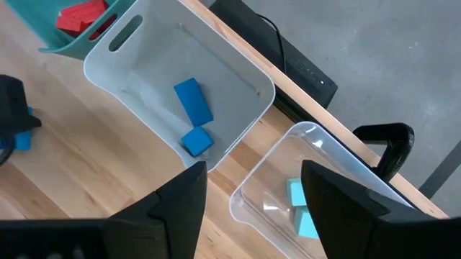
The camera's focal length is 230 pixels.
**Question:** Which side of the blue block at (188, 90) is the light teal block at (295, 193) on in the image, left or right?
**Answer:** right

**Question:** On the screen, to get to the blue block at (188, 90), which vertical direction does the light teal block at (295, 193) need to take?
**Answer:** up

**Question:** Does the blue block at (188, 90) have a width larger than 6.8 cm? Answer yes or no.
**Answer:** no

